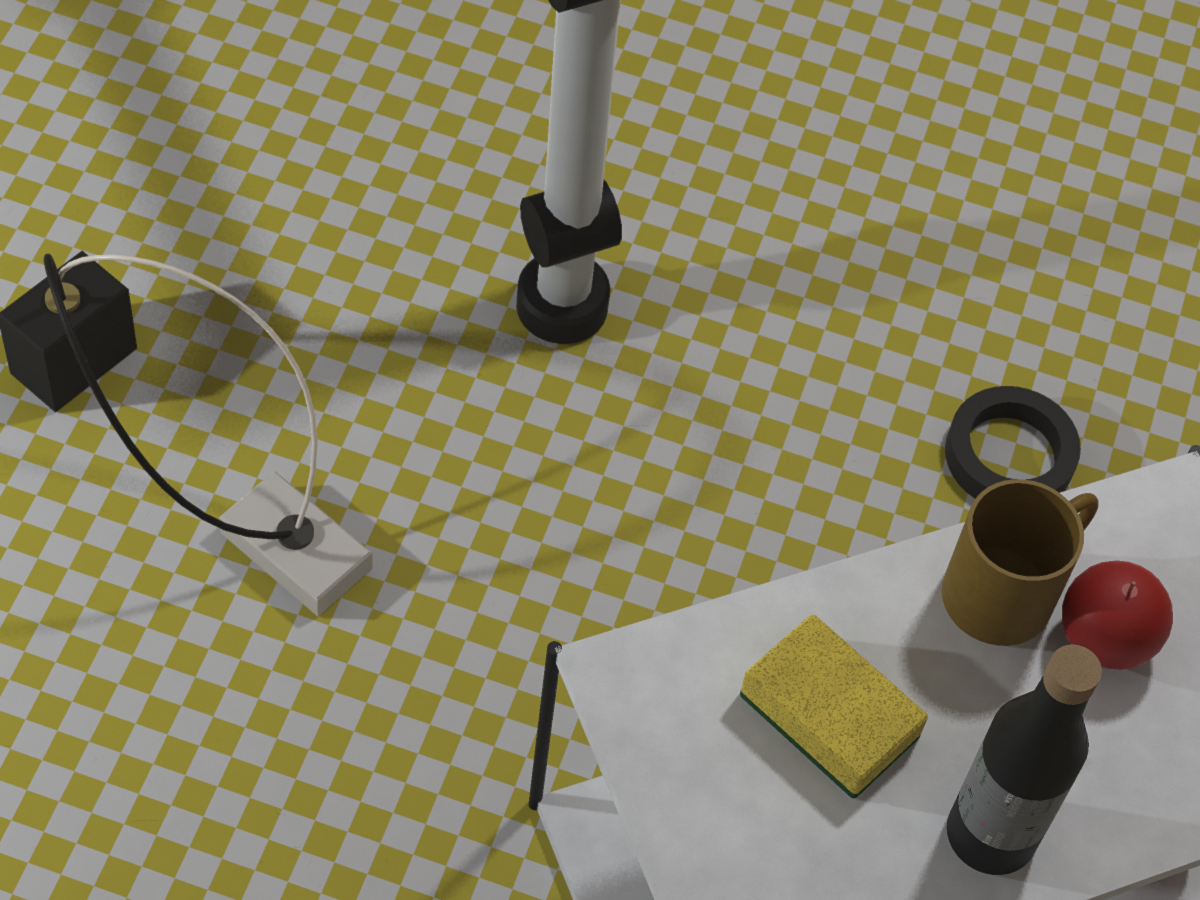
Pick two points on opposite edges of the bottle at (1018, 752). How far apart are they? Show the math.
Physical size: about 5.8 cm
Edge pixels: (985, 736), (1074, 780)
Apparent size = sqrt((1074 - 985)^2 + (780 - 736)^2) = 99 px
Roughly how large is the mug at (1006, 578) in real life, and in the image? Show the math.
Physical size: about 11.6 cm
Edge pixels: (982, 641), (1043, 484)
Apparent size = sqrt((1043 - 982)^2 + (641 - 484)^2) = 168 px
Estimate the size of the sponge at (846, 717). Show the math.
Physical size: about 10.8 cm
Edge pixels: (772, 649), (894, 761)
Apparent size = sqrt((894 - 772)^2 + (761 - 649)^2) = 166 px
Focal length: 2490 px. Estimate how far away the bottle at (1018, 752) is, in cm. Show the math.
Distance from the camera = focal length * physical size / apparent size = 2490 * 5.8 / 99 = 145.9 cm
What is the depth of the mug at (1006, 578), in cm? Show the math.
Distance from the camera = focal length * physical size / apparent size = 2490 * 11.6 / 168 = 171.9 cm
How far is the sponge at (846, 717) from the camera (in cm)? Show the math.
Distance from the camera = focal length * physical size / apparent size = 2490 * 10.8 / 166 = 162.0 cm
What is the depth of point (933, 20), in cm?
233.4
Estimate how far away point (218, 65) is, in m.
2.24
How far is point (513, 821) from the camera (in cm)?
186.7
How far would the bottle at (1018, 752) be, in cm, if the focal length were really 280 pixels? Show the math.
Distance from the camera = focal length * physical size / apparent size = 280 * 5.8 / 99 = 16.4 cm
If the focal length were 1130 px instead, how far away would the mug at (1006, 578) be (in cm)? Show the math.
Distance from the camera = focal length * physical size / apparent size = 1130 * 11.6 / 168 = 78.0 cm
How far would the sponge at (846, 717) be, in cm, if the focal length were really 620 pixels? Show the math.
Distance from the camera = focal length * physical size / apparent size = 620 * 10.8 / 166 = 40.3 cm
